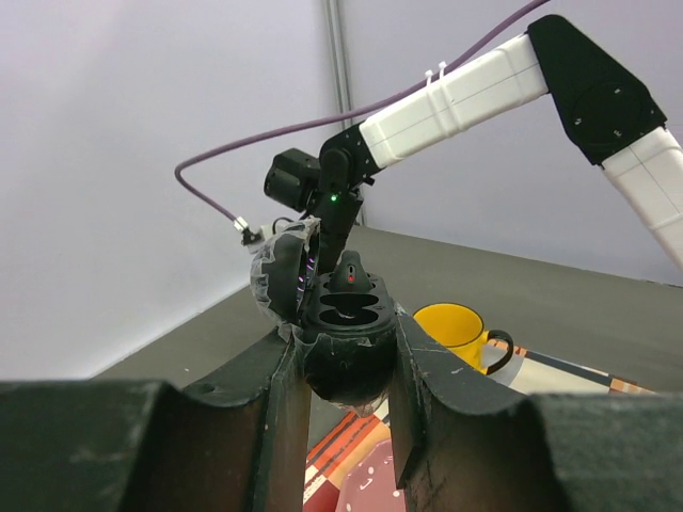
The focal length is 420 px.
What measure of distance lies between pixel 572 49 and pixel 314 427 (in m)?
0.460

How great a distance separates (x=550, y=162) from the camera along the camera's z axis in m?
0.754

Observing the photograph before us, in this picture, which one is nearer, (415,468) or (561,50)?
(415,468)

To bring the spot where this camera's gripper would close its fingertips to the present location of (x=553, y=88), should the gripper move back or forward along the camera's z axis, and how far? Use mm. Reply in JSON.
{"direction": "forward", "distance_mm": 190}

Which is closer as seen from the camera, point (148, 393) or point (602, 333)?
point (148, 393)

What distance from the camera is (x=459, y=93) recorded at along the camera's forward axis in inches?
15.18

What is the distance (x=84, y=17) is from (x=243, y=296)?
495mm

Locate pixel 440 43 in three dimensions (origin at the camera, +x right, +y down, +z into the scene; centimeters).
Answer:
(17.9, -40.9, 79.3)

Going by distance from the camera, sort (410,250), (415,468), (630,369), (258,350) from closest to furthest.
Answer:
(415,468), (258,350), (630,369), (410,250)

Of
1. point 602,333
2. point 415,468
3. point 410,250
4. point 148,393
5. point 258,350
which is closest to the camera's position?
point 148,393

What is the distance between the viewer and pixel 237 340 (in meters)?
0.673

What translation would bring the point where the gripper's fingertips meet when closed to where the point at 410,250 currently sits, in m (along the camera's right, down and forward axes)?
(0.134, -0.033, 0.740)

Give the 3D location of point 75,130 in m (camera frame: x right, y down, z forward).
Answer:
(-0.387, -0.180, 0.588)

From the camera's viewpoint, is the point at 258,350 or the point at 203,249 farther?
the point at 203,249

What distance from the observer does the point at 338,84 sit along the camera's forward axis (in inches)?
37.79

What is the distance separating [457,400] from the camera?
66mm

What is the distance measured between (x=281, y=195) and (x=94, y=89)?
0.336m

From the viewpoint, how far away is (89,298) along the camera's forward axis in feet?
2.116

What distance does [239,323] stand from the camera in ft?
2.354

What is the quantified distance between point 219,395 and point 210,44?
0.787 meters

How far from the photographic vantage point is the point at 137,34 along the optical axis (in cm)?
62.4

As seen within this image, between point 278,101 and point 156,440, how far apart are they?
2.922 feet

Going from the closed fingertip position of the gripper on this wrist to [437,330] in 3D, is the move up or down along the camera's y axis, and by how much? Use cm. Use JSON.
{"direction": "down", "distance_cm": 7.5}

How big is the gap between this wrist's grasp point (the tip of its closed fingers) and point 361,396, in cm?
4.6

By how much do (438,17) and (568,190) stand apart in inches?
15.84

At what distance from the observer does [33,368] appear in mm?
603

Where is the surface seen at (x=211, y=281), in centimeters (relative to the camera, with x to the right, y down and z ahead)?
(-26.3, 4.7, 81.2)
